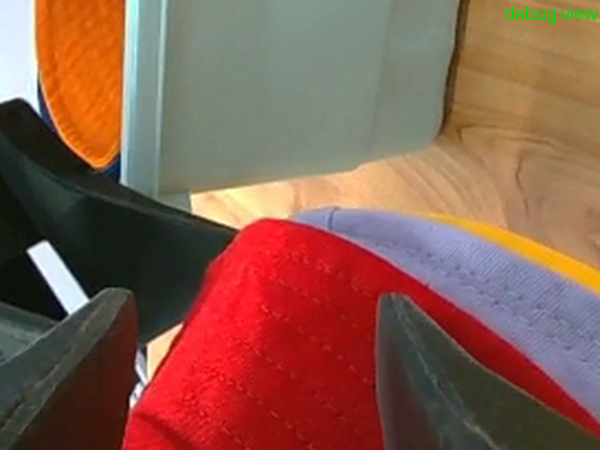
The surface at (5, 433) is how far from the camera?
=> About 85 millimetres
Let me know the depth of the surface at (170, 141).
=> About 297 millimetres
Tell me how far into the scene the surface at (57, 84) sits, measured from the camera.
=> About 395 millimetres
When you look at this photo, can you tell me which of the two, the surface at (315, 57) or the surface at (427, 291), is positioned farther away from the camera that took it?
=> The surface at (315, 57)
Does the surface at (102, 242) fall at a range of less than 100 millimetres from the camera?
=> No
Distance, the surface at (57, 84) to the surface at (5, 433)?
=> About 332 millimetres
